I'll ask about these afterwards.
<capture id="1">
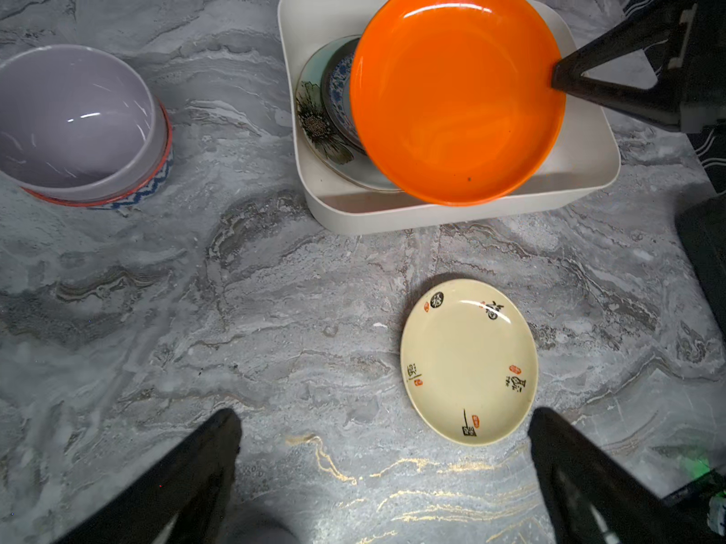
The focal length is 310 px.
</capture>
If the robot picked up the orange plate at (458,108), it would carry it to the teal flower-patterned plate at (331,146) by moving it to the left in the frame.
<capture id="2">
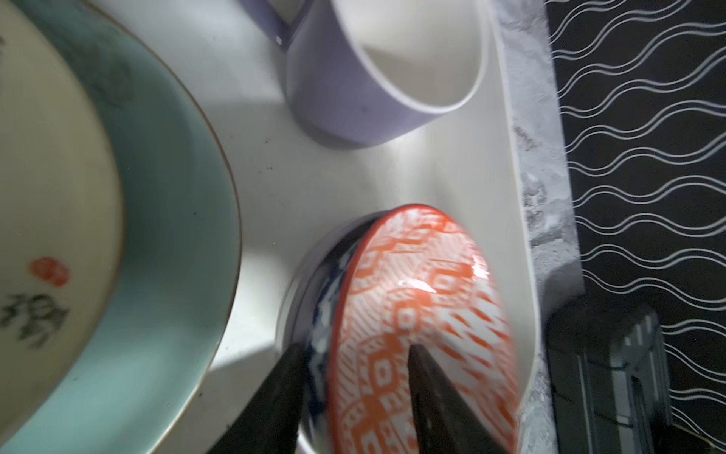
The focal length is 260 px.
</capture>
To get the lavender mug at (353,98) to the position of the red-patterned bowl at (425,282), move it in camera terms 0.04 meters right, 0.09 meters down and 0.03 meters forward.
